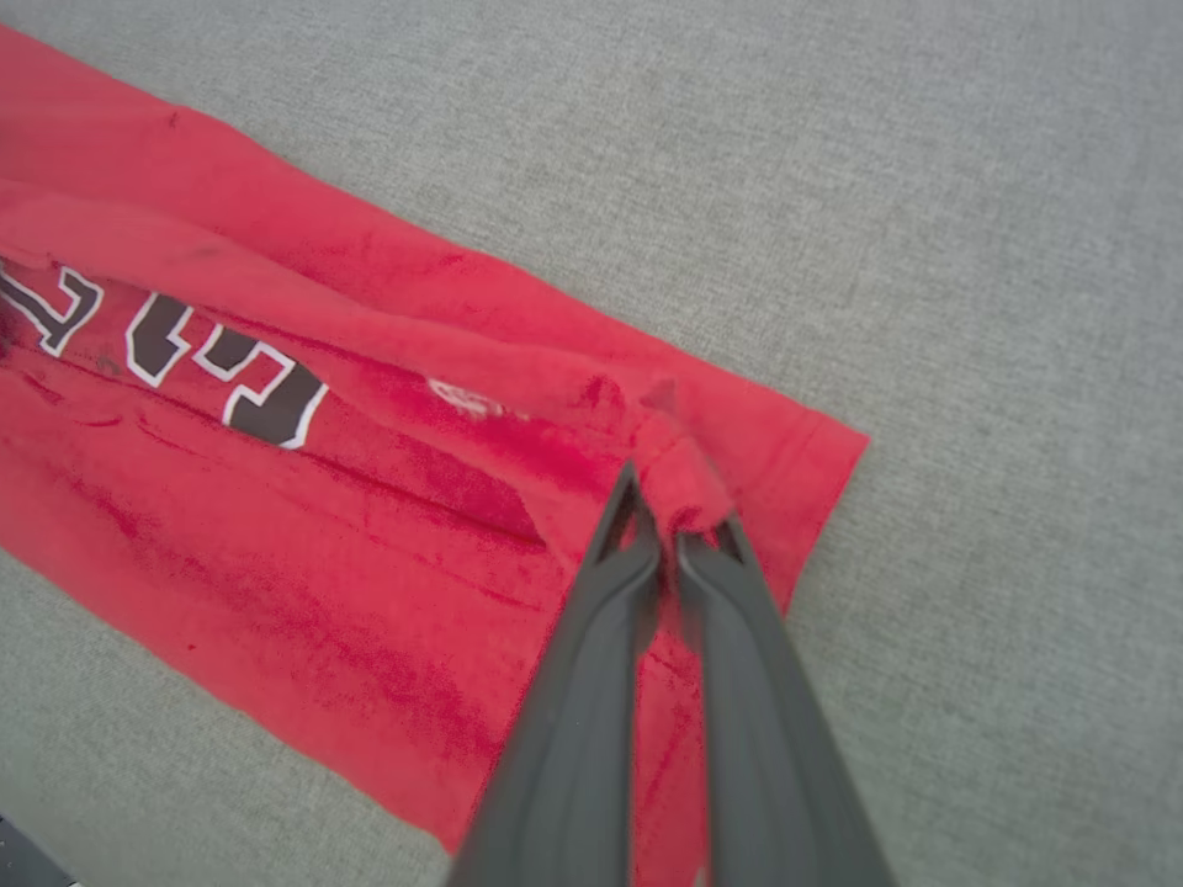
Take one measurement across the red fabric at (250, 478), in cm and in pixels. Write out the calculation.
Physical size ≈ 14.6 cm
Edge pixels: (163, 659), (381, 209)
Size in pixels = √((381 - 163)² + (659 - 209)²) = 500 px
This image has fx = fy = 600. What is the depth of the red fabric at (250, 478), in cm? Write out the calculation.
Depth = focal length × physical size / size in pixels = 600 × 14.6 / 500 = 17.5 cm
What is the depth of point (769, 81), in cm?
20.0
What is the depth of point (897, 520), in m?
0.16
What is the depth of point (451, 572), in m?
0.16
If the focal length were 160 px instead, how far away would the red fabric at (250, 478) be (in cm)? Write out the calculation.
Depth = focal length × physical size / size in pixels = 160 × 14.6 / 500 = 4.7 cm
